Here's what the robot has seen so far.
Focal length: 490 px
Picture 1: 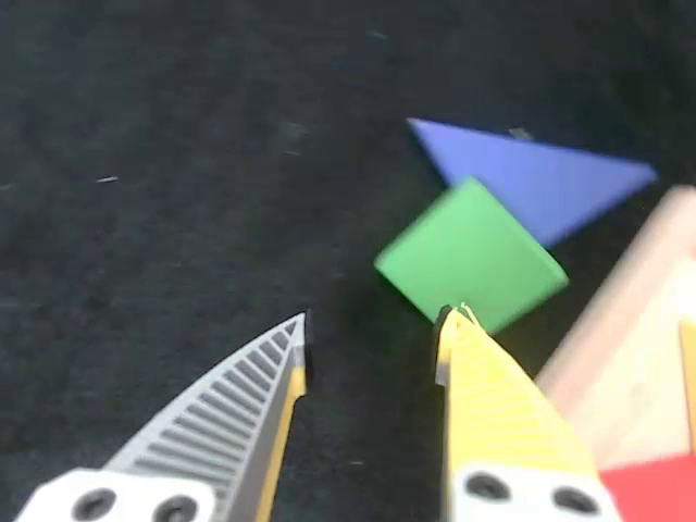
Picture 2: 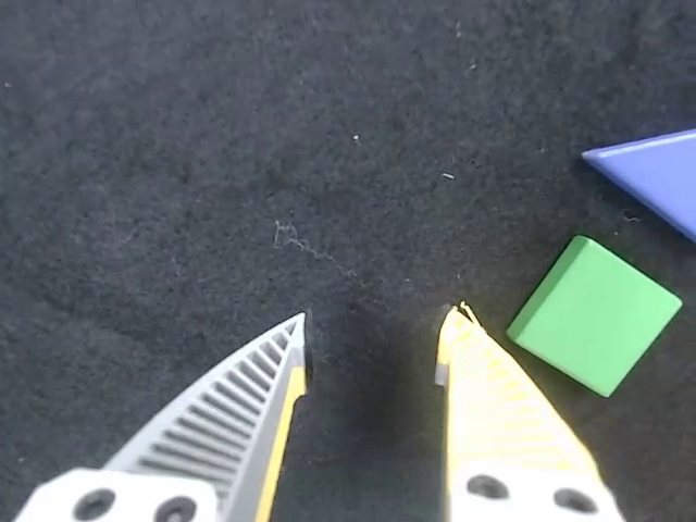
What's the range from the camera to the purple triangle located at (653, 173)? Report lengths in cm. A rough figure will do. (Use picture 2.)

13 cm

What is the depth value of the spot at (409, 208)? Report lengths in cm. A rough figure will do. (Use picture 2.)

14 cm

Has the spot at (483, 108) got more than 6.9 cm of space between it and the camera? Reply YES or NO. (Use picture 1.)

YES

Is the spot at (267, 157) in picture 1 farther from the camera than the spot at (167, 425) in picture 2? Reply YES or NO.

YES

